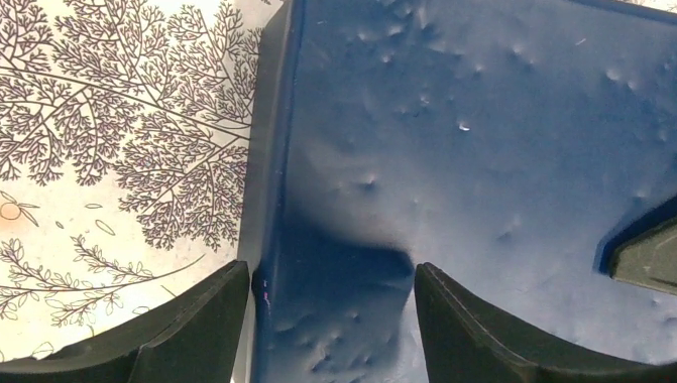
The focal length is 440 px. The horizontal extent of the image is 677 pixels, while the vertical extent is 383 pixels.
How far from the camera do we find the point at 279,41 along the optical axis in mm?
144

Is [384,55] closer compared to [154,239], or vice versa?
[384,55]

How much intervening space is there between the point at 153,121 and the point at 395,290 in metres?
0.119

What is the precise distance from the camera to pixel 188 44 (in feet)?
0.602

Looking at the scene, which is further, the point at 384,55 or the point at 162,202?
the point at 162,202

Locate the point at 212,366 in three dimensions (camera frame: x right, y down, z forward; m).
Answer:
(-0.032, 0.044, 0.107)

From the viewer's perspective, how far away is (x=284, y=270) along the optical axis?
139 millimetres

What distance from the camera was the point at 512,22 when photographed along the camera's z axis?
14.9 centimetres

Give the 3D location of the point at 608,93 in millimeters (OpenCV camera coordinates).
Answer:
(99, -36, 160)

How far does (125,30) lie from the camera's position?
174mm

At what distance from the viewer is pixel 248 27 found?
192 millimetres

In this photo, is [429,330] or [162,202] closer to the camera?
[429,330]

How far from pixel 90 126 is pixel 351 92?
0.351ft

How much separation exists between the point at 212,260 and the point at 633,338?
0.180m

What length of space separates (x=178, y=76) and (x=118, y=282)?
9.0 centimetres

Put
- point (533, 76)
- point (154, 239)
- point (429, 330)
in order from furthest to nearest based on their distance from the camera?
point (154, 239) → point (533, 76) → point (429, 330)

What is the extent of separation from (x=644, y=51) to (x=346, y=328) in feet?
0.487

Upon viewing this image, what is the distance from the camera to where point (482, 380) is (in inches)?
3.21

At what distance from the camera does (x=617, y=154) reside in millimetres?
164

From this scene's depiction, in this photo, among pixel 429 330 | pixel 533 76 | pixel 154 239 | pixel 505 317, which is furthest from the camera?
pixel 154 239

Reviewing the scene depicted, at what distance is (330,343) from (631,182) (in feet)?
0.427

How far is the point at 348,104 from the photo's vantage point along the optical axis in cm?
14.1

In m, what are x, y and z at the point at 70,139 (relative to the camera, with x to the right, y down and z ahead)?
(-0.105, -0.020, 0.169)
